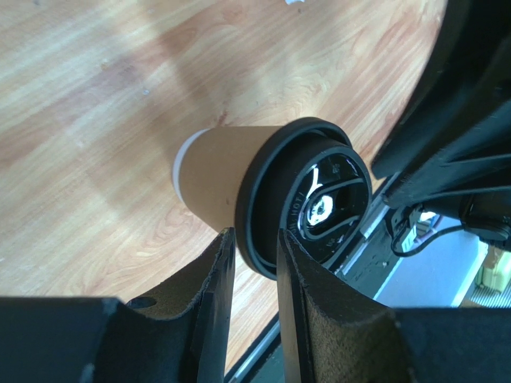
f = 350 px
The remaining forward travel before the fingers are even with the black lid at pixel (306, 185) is 2.8 cm.
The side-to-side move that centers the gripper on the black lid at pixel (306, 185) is 2.4 cm right.
